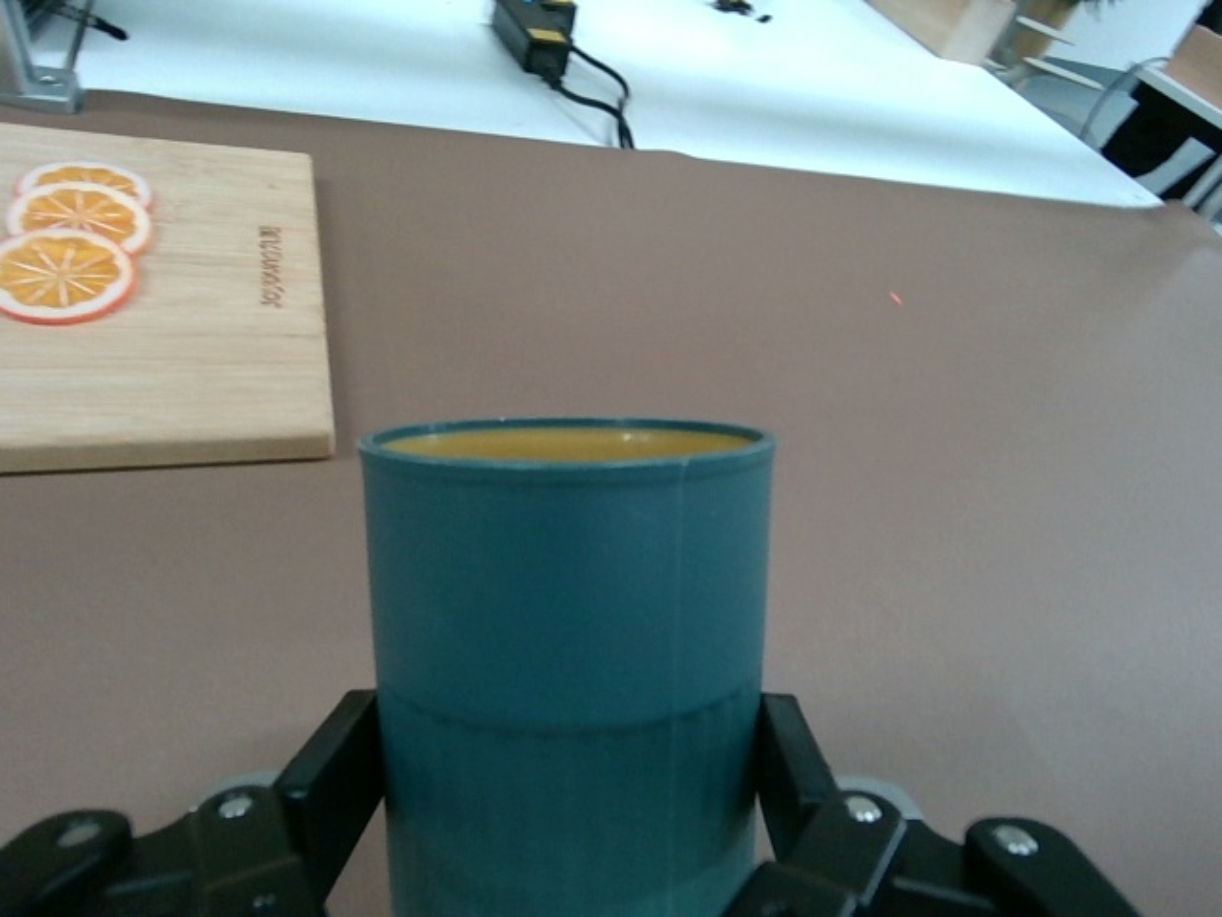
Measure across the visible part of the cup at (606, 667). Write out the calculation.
Physical span ~ 7.0 cm
Edges: (377, 667), (760, 667)
Apparent span = 760 - 377 = 383 px
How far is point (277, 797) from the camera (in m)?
0.113
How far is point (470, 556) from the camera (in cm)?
11.4
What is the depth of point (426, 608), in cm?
11.9
